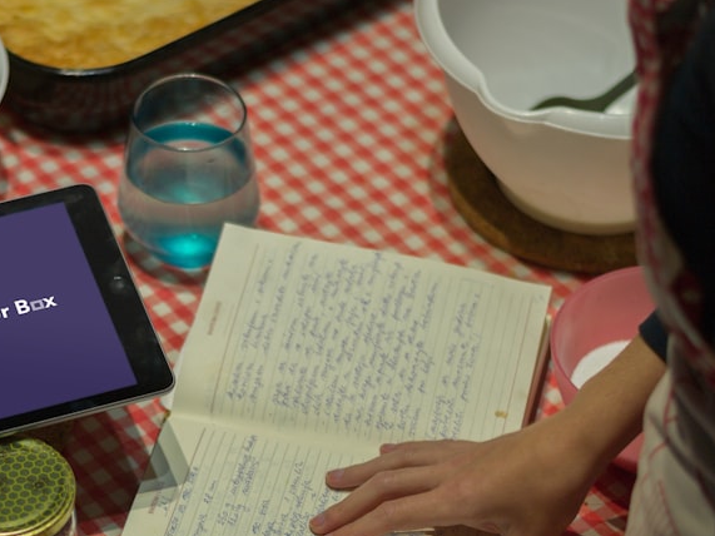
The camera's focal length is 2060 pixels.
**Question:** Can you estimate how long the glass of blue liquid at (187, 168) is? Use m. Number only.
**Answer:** 0.12

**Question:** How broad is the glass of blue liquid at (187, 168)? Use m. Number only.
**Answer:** 0.08

